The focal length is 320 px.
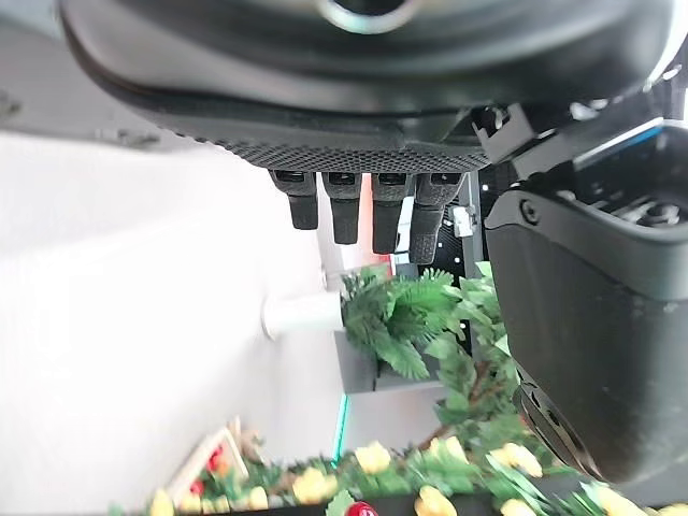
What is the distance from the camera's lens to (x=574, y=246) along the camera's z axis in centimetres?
6.0

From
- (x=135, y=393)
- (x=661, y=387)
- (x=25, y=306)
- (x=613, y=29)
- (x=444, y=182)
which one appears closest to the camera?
(x=613, y=29)

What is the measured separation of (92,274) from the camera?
0.866 meters

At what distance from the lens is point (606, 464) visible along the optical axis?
81 mm

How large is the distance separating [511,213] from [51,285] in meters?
1.010

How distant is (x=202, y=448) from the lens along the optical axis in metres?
1.150

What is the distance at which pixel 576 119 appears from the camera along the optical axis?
0.052 meters

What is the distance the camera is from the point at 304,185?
0.428ft

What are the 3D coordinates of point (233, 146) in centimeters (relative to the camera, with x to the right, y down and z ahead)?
(-2.7, -2.6, 7.0)

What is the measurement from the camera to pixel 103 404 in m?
0.837

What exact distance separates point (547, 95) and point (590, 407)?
7.0cm

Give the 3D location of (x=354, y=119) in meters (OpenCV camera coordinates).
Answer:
(-0.001, -0.024, 0.053)

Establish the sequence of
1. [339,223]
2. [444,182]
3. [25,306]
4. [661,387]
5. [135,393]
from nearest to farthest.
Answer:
[661,387], [444,182], [339,223], [25,306], [135,393]

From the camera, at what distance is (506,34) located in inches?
1.61

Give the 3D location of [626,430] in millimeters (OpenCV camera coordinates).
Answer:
(58, 35, 71)

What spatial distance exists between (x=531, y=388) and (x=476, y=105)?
8.4 cm

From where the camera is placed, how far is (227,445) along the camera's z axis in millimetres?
1188

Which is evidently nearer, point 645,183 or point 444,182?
point 645,183

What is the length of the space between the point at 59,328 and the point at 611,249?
1.029 metres

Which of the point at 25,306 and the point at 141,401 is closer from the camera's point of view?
the point at 25,306

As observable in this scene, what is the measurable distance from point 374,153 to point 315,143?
1.9cm

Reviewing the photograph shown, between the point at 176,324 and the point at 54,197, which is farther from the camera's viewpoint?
the point at 176,324
